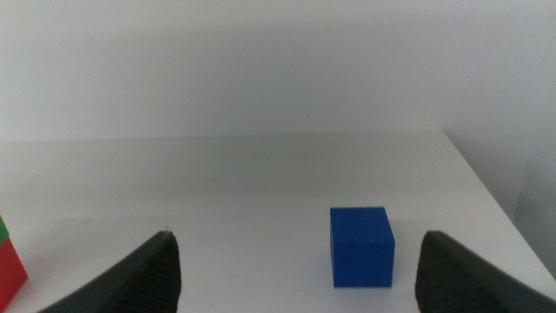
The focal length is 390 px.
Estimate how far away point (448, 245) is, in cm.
10.3
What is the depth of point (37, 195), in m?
0.51
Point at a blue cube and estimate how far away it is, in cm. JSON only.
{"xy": [361, 236], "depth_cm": 32.7}
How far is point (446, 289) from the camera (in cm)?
10.0
